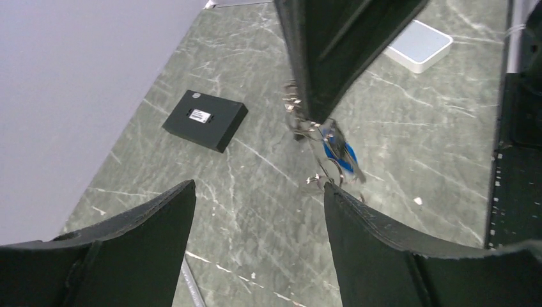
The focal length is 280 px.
Euclidean distance to the black box at 204,121 from fingertips: 411 mm
